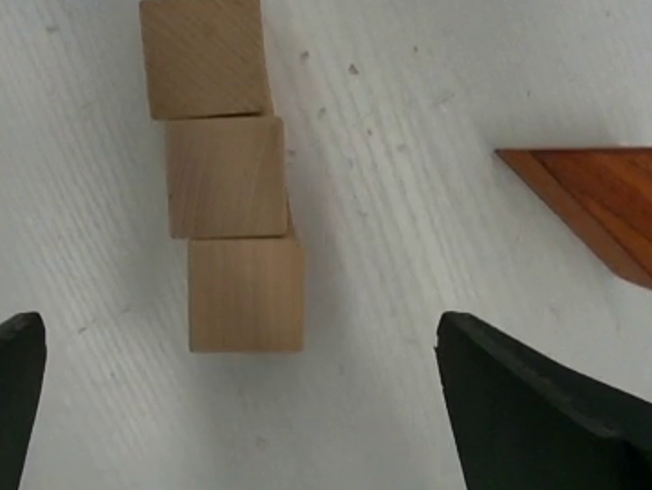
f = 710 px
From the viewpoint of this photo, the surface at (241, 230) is 18 centimetres away.
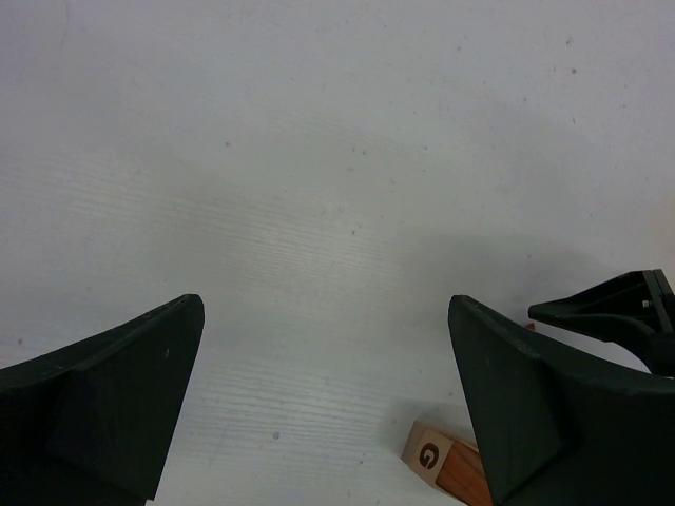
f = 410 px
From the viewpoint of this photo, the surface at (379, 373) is 29 centimetres away.
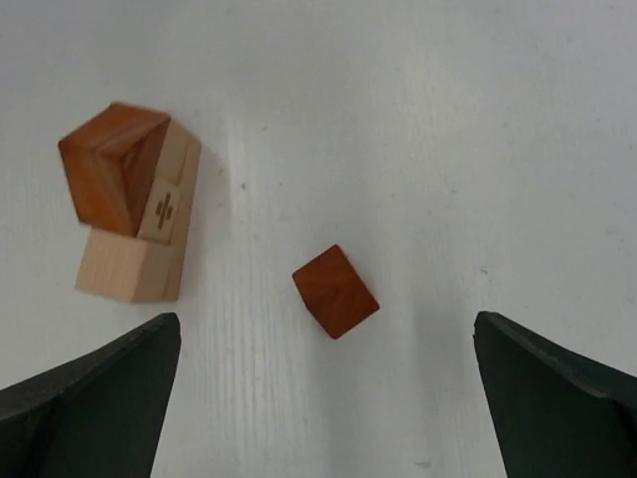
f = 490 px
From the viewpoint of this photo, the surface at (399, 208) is 26 centimetres away.
